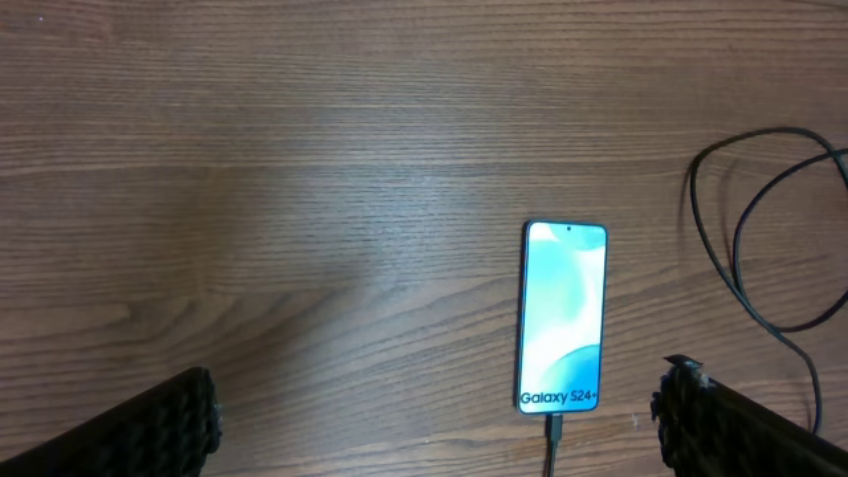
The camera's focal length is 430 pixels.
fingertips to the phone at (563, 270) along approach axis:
24 cm.
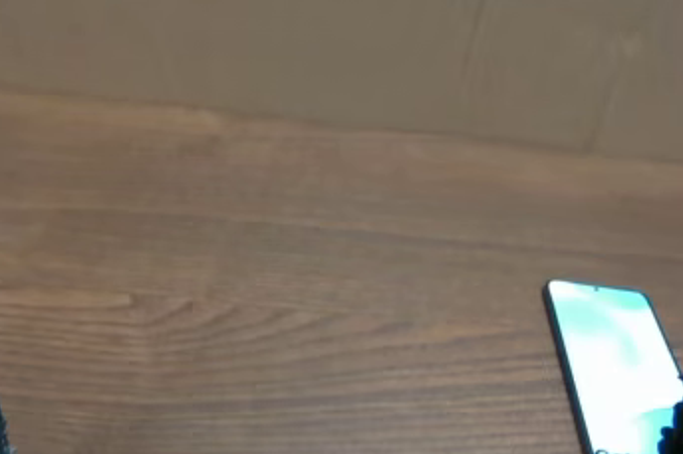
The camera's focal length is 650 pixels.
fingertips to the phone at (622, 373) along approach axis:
24 cm.
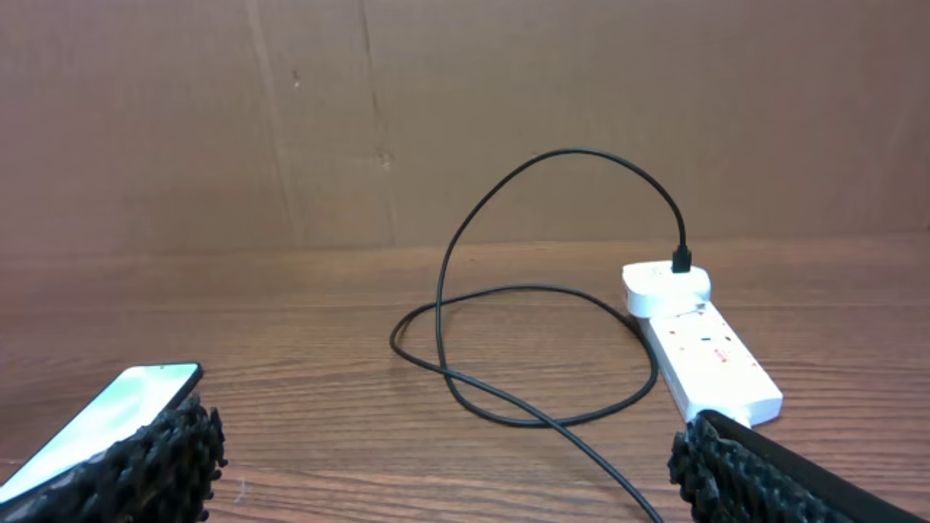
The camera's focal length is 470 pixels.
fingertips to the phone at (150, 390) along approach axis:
24 cm.
